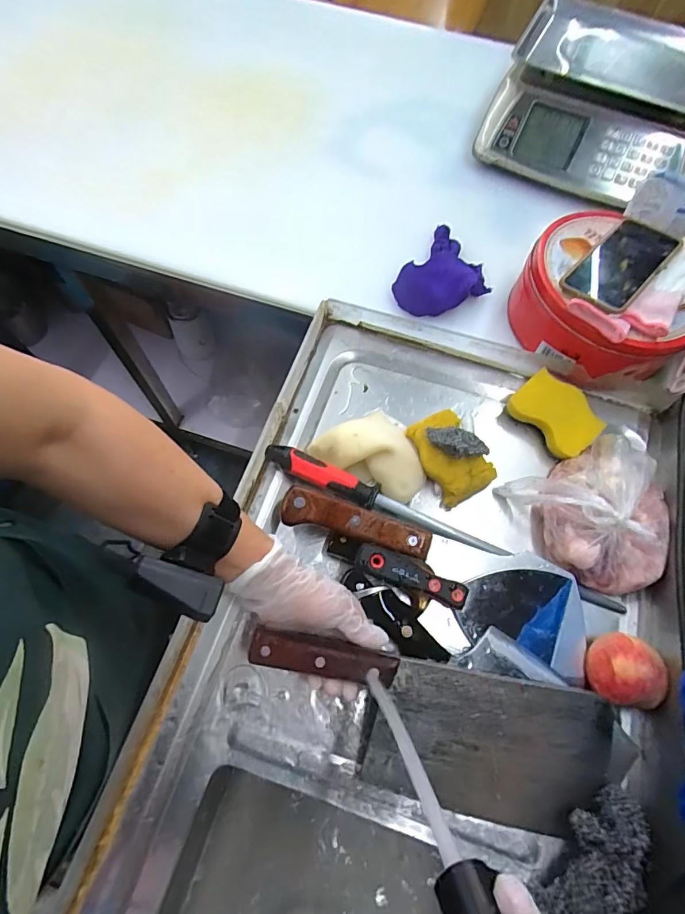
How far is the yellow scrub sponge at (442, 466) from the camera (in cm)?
54.5
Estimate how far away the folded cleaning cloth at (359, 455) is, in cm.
54.3
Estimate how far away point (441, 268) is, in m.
0.62
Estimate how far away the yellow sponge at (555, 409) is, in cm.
55.8
